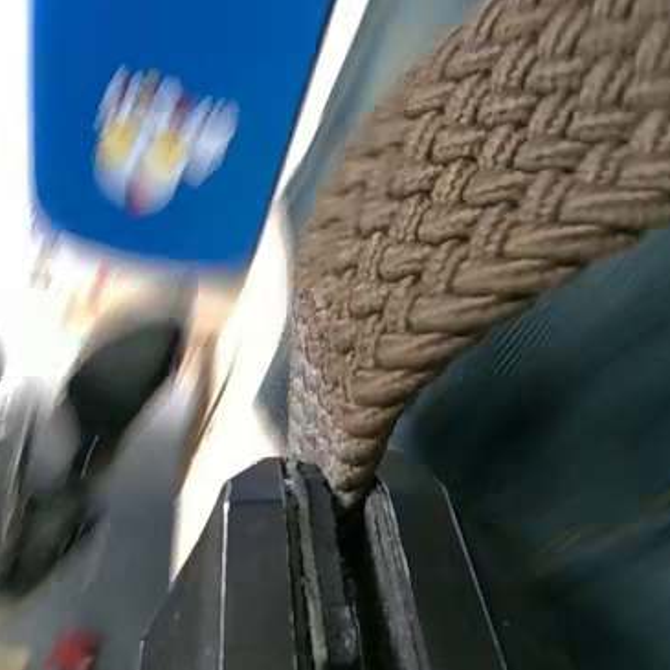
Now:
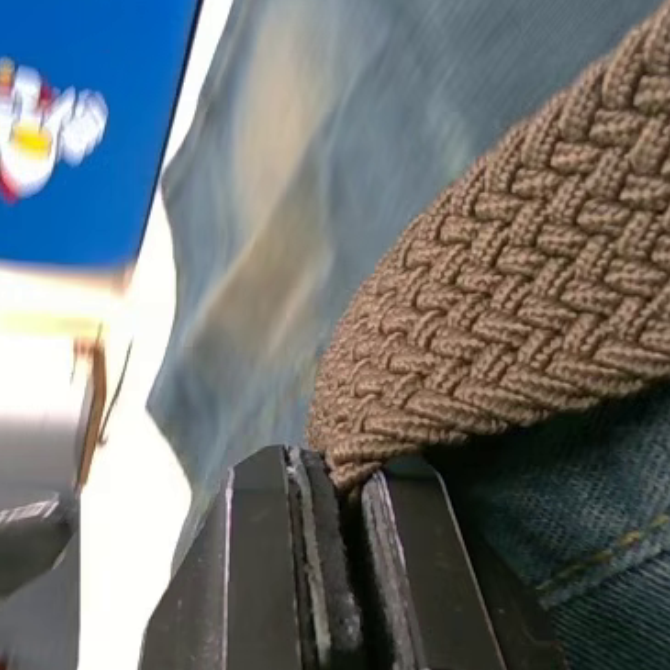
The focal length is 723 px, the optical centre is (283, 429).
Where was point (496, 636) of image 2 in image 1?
on the gripper
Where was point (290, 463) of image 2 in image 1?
on the gripper
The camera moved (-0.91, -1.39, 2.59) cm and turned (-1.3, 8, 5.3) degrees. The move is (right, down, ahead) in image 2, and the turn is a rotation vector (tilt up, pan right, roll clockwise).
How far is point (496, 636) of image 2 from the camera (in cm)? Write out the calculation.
Match in image 1: it moves with the camera, so can't triangulate
Estimated depth ≈ 6.0 cm
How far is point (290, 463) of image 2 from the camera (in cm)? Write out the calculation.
Match in image 1: it moves with the camera, so can't triangulate
Estimated depth ≈ 8.1 cm
